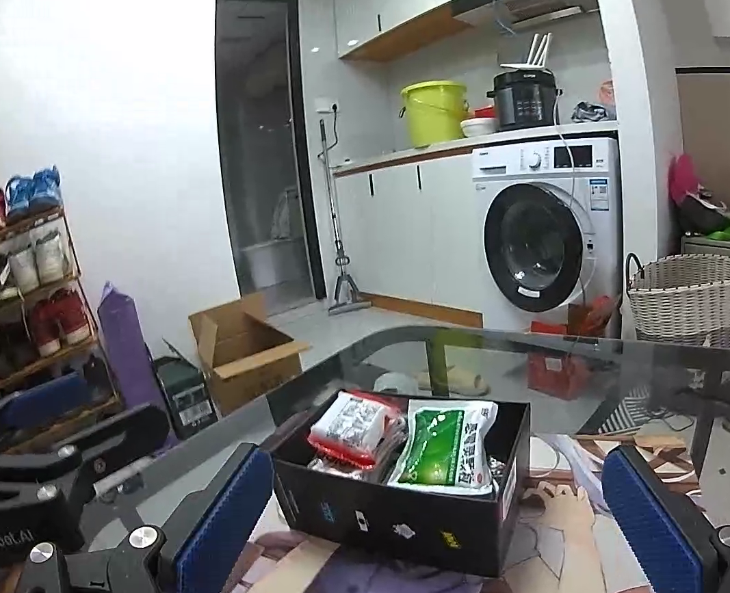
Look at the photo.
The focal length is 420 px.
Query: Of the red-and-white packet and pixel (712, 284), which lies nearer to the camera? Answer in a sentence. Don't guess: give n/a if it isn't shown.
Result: Checking the red-and-white packet against pixel (712, 284), the one with less depth is the red-and-white packet.
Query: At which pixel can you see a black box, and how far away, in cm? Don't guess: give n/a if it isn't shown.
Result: (419, 518), 23.4 centimetres
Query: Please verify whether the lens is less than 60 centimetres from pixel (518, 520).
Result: yes
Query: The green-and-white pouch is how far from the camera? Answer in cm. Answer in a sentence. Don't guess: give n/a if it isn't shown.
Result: The camera sees the green-and-white pouch at a depth of 26.7 centimetres.
